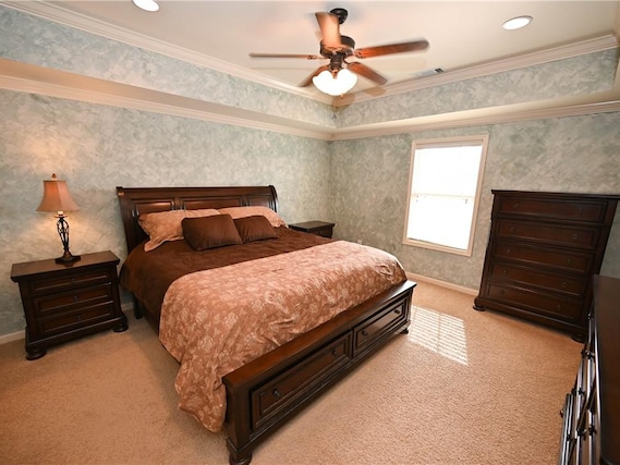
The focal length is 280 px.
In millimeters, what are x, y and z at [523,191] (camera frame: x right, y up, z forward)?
(2218, 429, 2916)

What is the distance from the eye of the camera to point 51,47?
6.80ft

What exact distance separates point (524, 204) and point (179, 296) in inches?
131

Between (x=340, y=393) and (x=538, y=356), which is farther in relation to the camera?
(x=538, y=356)

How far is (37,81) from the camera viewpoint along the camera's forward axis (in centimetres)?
231

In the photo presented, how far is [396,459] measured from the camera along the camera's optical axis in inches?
61.0

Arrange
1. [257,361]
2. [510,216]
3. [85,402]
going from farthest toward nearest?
[510,216], [85,402], [257,361]

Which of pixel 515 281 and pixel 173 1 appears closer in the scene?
pixel 173 1

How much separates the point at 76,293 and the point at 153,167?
1449mm

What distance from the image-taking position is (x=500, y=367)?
2.32 m

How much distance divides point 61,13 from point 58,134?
96 centimetres

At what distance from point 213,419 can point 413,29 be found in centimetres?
308

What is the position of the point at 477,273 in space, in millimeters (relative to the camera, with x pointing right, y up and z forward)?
(2181, -540, 3641)

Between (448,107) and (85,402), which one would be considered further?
(448,107)

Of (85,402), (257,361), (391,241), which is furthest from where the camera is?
(391,241)

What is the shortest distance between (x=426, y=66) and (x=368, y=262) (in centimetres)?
222

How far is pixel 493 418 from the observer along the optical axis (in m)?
1.83

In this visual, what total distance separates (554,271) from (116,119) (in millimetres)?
4643

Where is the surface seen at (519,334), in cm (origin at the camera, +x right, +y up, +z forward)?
(208, -102, 280)

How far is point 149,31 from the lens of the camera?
233 centimetres

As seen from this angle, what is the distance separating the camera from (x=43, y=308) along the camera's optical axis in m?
2.23

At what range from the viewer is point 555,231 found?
2.76m

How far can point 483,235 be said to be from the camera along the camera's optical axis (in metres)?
3.54
